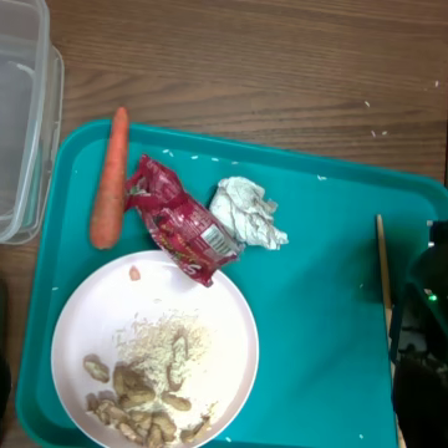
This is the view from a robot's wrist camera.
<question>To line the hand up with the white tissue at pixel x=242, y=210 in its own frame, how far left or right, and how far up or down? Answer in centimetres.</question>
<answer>3.6 cm right and 7.7 cm down.</answer>
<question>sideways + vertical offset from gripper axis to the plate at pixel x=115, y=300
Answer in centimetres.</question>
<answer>8.1 cm left and 15.6 cm down.</answer>
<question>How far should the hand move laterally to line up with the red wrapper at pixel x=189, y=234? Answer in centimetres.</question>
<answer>1.1 cm left.</answer>
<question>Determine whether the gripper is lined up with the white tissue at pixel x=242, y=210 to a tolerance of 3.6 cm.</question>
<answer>No.</answer>
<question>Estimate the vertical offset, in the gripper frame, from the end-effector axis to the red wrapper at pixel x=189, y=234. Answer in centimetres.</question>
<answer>9.9 cm down.</answer>
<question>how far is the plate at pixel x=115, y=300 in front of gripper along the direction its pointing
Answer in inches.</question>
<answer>Approximately 9.3 in.</answer>
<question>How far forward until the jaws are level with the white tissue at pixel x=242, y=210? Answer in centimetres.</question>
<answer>Approximately 26.2 cm.</answer>
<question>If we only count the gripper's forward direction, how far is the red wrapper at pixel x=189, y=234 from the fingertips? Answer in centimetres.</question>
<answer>Approximately 26.0 cm.</answer>
